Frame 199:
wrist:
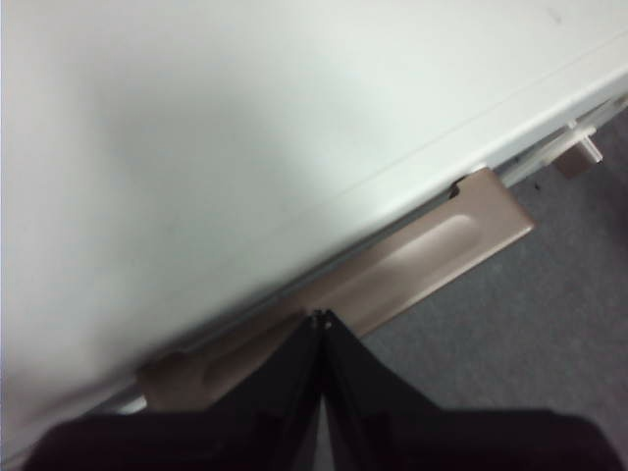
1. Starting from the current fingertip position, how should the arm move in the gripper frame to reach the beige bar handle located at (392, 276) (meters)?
Go 0.022 m right, 0.008 m up and 0.025 m forward.
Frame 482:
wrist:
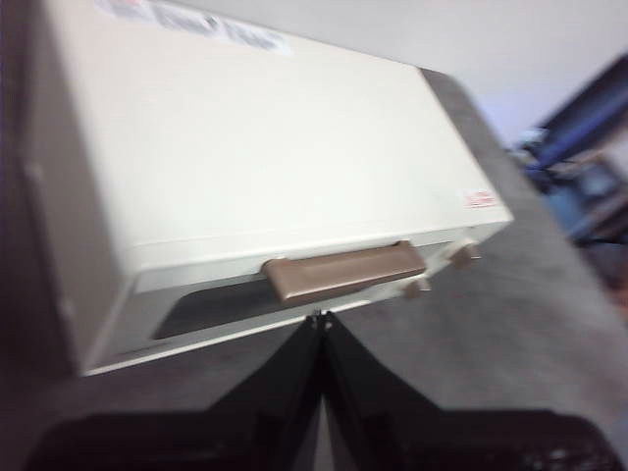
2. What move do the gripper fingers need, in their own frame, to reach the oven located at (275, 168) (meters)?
0.032 m left, 0.010 m up and 0.188 m forward, relative to the hand.
